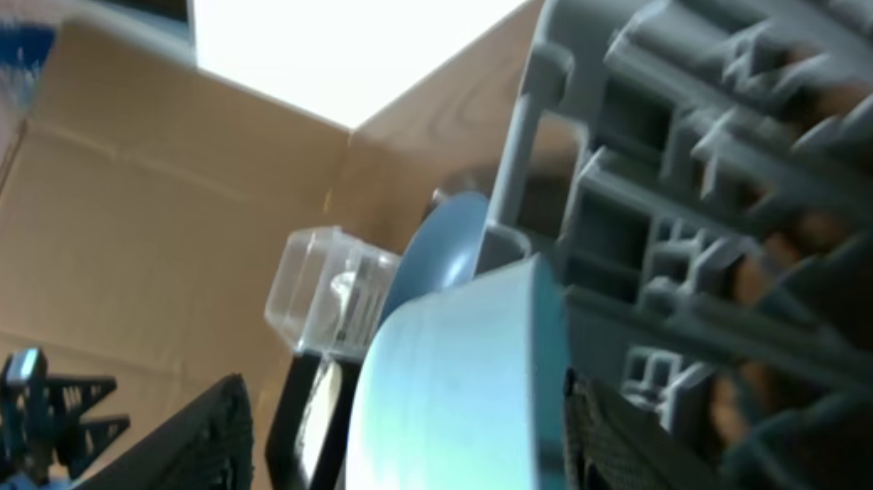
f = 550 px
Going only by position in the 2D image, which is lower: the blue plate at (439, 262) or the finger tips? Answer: the finger tips
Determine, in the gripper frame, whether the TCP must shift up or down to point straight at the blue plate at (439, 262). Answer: down
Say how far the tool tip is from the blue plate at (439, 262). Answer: 37.4 centimeters
